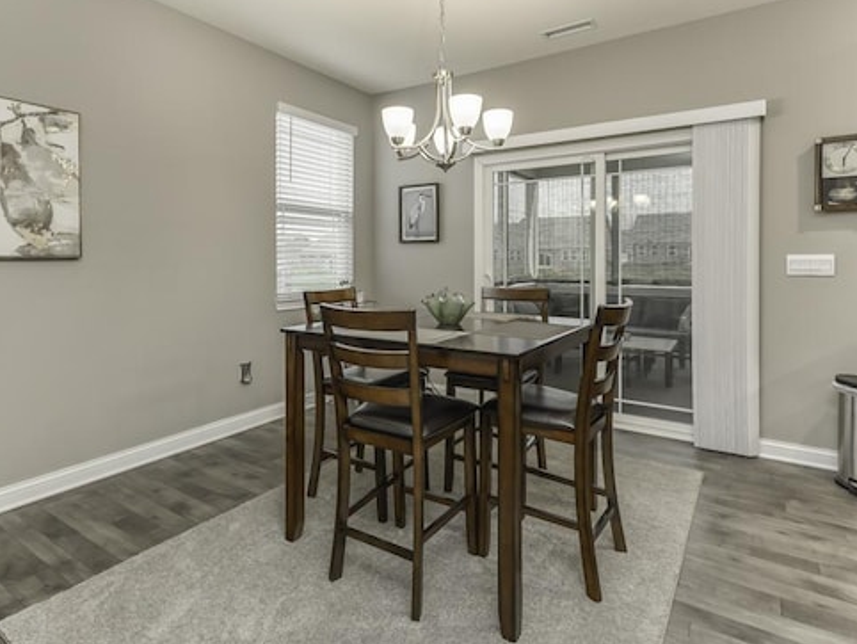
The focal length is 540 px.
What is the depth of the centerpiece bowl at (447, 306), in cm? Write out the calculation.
Edges: (422, 302), (473, 302)
True span ≈ 23.7 cm
Span in pixels = 473 − 422 = 51 px
Depth = focal length × true span / span in pixels = 540 × 23.7 / 51 = 250.9 cm
